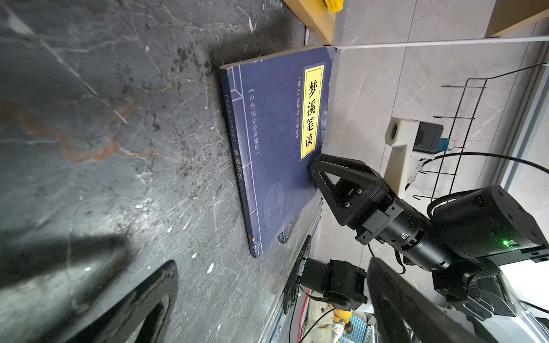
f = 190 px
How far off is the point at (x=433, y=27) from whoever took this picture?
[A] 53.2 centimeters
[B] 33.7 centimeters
A

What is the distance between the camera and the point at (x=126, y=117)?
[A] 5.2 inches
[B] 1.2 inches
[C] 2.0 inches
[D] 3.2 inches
D

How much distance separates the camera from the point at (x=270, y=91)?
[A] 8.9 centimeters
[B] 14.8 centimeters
B

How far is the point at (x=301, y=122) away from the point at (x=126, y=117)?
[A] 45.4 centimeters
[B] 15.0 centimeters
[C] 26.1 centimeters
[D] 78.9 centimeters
B

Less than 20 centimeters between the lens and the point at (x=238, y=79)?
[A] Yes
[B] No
A

